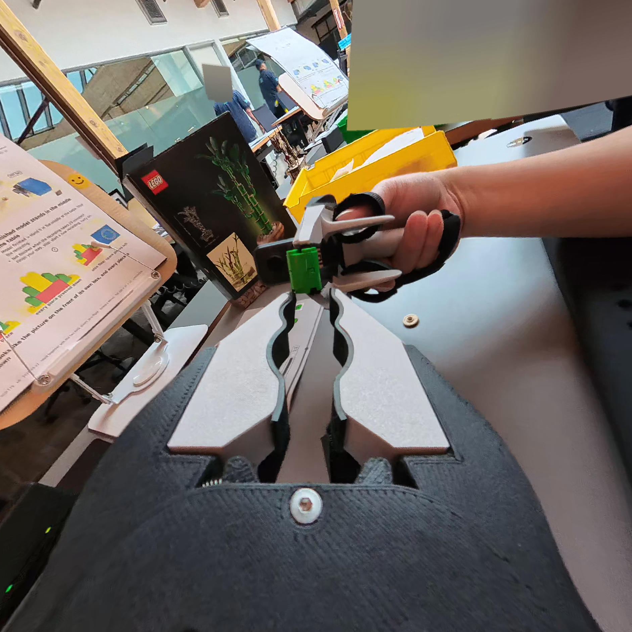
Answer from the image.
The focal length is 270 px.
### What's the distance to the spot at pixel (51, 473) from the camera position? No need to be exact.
17in

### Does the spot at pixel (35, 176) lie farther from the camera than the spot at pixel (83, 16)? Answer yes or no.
no

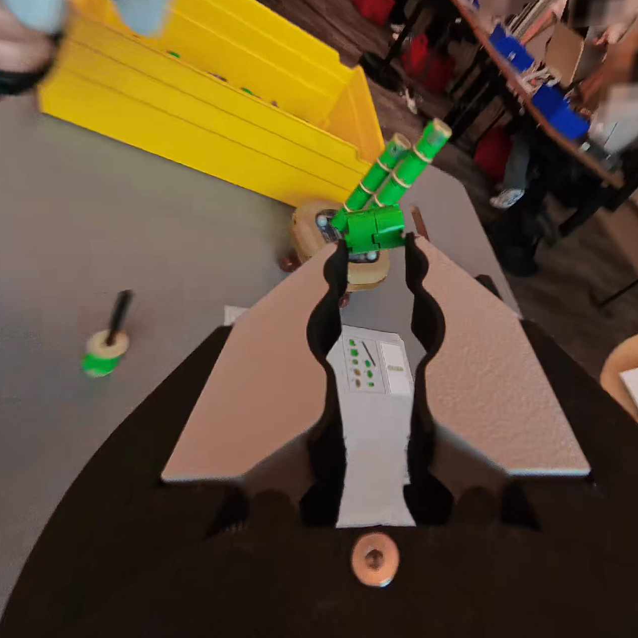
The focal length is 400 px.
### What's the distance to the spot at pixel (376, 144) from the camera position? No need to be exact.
16in

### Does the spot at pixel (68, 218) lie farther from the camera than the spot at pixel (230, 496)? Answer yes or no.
yes

